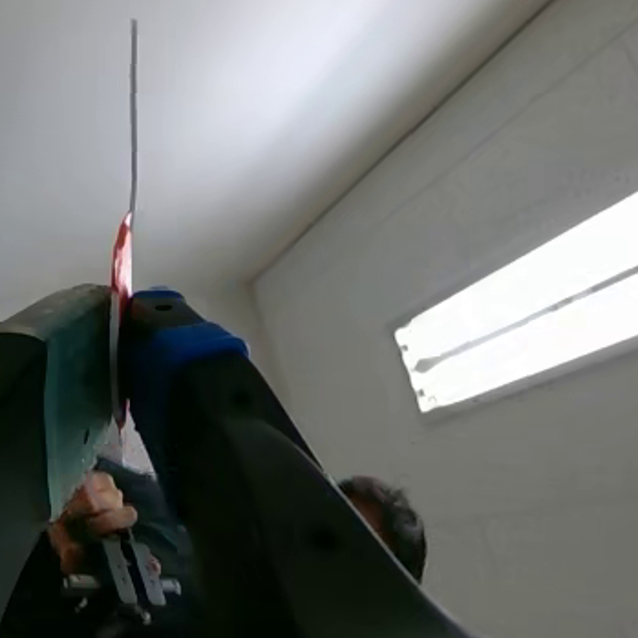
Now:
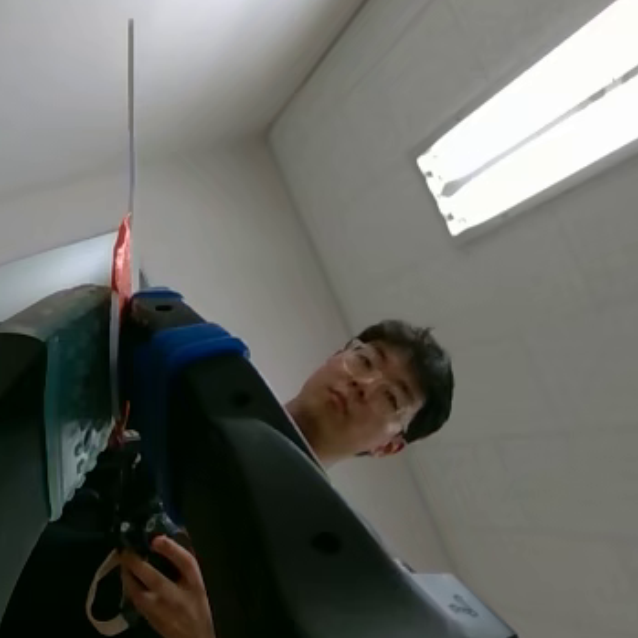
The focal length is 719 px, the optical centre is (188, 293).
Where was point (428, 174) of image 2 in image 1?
[404, 348]
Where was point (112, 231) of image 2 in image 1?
hidden
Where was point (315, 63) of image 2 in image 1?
[308, 225]
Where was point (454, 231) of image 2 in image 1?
[424, 407]
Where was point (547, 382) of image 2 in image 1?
[504, 575]
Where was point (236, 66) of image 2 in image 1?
[234, 217]
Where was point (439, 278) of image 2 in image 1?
[405, 452]
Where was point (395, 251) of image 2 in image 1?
[364, 417]
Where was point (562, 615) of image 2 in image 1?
out of view
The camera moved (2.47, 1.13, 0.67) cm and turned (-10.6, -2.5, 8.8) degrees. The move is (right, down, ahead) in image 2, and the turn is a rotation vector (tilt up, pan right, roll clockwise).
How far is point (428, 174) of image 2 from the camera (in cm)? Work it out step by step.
In image 1: (404, 348)
Lens distortion: small
Corrected for the turn = (404, 348) rotated by (10.6, 2.5, -8.8) degrees = (436, 178)
Shift in x = 436 - 428 = 8 px, too small to triangulate
Depth by eye: about 202.7 cm
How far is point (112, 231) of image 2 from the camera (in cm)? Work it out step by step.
In image 1: hidden, so can't triangulate
Depth by eye: about 267.3 cm
